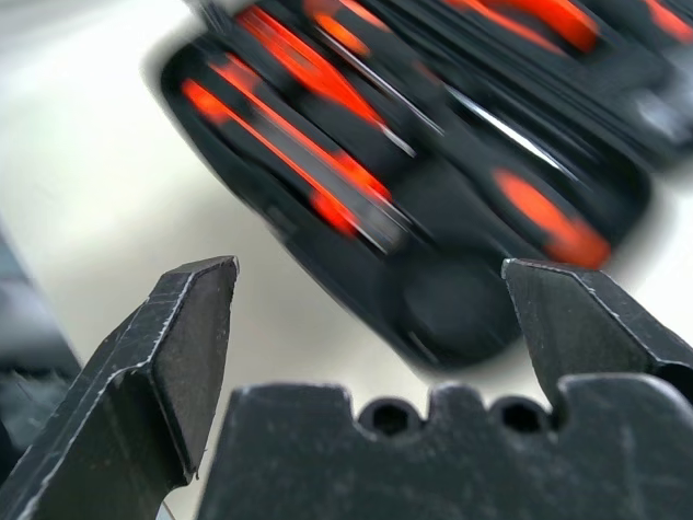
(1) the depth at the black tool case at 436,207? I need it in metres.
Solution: 0.194 metres
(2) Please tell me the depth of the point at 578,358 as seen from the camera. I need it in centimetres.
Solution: 7.5 centimetres
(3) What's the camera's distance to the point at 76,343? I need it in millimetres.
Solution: 196 millimetres
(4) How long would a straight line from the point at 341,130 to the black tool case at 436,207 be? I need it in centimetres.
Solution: 6.2 centimetres
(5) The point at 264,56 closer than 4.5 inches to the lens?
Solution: Nope
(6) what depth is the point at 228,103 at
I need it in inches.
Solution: 8.7 inches
